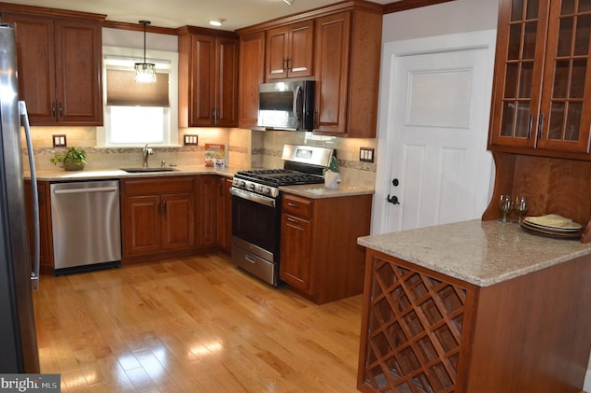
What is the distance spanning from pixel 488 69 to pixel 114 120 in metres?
3.75

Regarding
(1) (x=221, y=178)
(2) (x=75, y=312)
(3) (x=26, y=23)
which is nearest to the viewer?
(2) (x=75, y=312)

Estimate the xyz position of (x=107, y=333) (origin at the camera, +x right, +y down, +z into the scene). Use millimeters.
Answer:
(-1296, 946, 3396)

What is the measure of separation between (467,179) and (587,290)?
1040 mm

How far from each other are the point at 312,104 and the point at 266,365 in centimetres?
224

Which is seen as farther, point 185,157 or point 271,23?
point 185,157

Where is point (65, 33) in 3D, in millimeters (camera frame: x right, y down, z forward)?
(-2138, -1518, 4578)

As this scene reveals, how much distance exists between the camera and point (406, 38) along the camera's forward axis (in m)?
3.79

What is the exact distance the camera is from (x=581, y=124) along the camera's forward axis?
8.05ft

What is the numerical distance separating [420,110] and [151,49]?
3043mm

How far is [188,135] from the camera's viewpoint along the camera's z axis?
5669 millimetres

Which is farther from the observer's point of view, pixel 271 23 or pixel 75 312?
pixel 271 23

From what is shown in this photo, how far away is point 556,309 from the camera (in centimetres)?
251

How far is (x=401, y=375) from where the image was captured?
2.58 m

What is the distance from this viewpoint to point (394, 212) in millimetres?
4041

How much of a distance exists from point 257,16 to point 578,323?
11.5 ft

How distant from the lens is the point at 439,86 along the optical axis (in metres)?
3.61

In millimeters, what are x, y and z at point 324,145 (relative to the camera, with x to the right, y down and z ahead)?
(279, -488, 4692)

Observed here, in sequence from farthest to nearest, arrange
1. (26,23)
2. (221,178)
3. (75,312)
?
(221,178) → (26,23) → (75,312)

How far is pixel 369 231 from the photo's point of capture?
4.23 metres

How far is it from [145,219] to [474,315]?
361 centimetres

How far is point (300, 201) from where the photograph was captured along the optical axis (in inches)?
157
